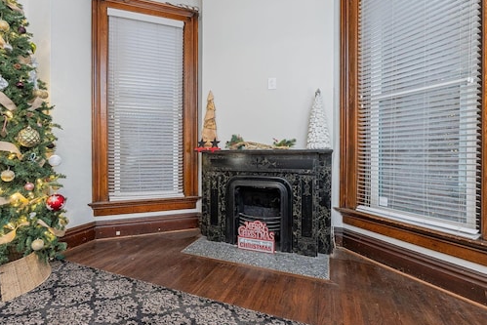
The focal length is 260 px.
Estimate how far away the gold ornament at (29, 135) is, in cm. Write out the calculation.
Edge pixels: (16, 138), (40, 138)
Real span ≈ 16.7 cm
Span in pixels = 40 − 16 = 24 px
Distance = focal length × real span ÷ span in pixels = 260 × 16.7 ÷ 24 = 180.9 cm
